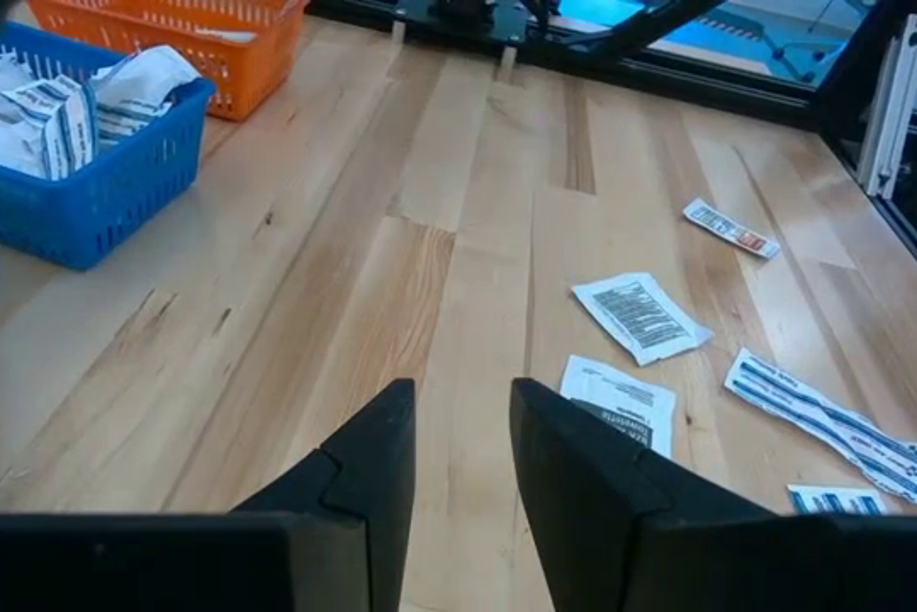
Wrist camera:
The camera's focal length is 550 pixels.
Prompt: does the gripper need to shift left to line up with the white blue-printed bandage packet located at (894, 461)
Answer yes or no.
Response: no

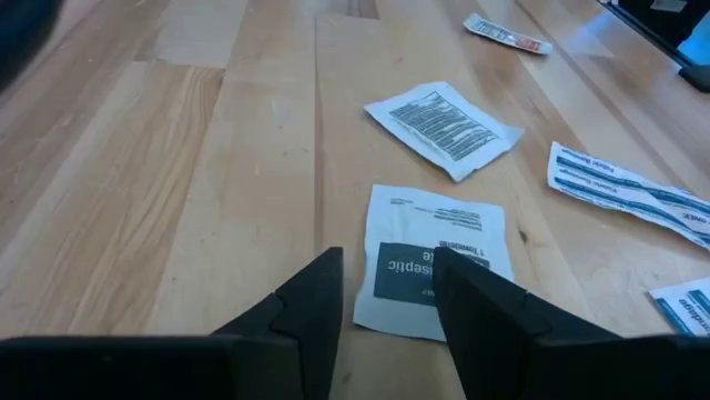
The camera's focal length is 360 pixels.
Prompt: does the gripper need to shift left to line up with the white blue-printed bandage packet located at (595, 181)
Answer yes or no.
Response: no

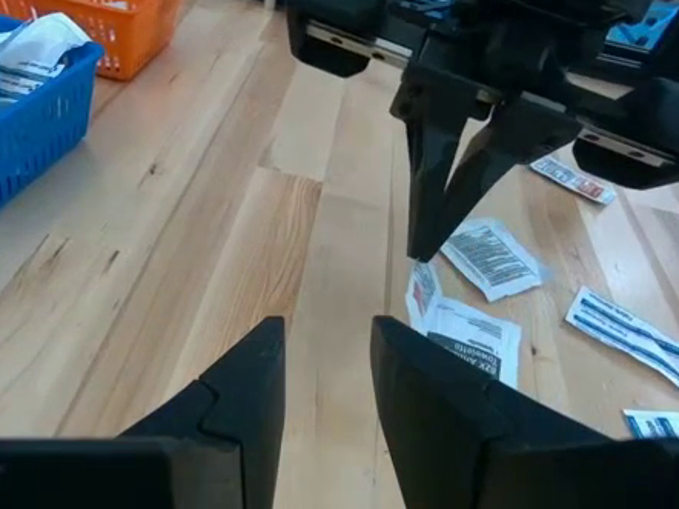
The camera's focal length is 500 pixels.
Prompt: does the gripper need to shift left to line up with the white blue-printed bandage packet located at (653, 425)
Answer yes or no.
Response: no

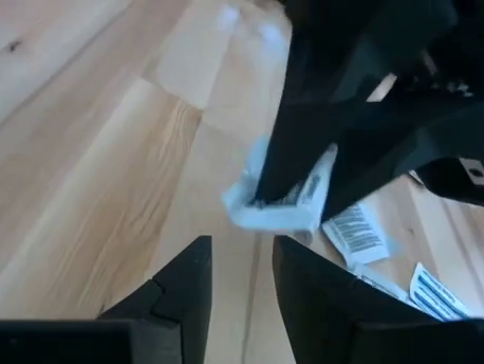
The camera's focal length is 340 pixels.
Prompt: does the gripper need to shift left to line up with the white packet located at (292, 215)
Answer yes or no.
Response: no

